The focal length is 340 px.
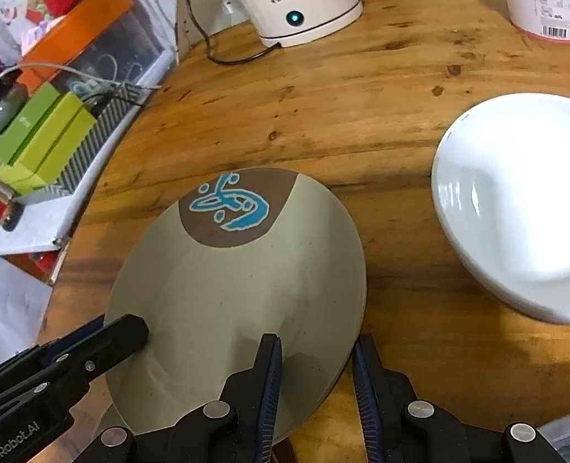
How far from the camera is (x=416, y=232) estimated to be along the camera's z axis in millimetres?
181

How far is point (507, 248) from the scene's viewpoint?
0.404 ft

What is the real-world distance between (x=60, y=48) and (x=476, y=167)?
0.652 meters

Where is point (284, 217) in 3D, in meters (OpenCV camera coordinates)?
(0.000, -0.007, 0.163)

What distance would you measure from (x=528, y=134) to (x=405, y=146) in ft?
0.321

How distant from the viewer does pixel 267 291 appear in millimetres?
150

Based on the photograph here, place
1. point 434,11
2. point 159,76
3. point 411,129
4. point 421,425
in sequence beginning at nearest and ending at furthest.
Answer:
1. point 421,425
2. point 411,129
3. point 434,11
4. point 159,76

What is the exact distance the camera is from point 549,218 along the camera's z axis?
0.127 m

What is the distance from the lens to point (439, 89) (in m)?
0.235

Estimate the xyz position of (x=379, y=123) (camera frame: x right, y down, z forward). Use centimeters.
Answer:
(7.0, -8.2, 24.0)

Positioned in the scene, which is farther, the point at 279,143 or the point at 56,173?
the point at 56,173

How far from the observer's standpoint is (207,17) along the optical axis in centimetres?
54.4

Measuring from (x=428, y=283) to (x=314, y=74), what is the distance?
0.244 meters

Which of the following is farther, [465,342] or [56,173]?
[56,173]

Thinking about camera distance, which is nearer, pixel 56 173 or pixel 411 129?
pixel 411 129

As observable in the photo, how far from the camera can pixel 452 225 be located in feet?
0.364

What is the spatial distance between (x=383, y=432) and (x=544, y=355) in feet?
0.359

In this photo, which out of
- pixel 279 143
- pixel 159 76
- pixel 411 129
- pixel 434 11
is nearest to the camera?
pixel 411 129

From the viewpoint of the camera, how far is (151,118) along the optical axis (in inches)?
17.27

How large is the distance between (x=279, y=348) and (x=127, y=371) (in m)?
0.095

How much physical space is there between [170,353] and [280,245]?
77 mm

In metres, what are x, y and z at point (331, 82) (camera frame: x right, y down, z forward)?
(0.041, -0.141, 0.296)

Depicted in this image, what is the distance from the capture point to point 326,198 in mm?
152
